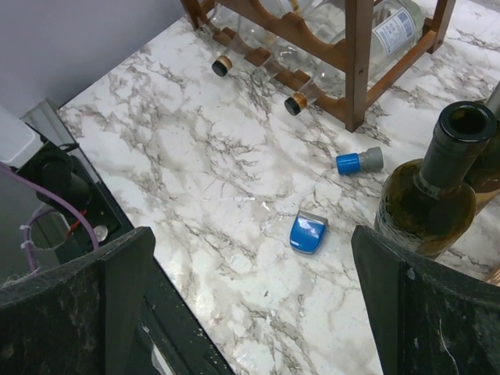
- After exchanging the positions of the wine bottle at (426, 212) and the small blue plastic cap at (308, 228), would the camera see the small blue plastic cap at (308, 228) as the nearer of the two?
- yes
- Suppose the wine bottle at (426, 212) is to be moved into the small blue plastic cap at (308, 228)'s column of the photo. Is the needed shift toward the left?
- yes
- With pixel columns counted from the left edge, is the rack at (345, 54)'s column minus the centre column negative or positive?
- positive
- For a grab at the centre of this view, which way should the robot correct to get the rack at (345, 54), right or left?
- right
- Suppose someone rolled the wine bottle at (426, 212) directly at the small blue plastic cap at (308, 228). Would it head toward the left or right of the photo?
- left
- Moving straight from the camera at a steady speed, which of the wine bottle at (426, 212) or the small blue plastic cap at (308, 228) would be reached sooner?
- the wine bottle
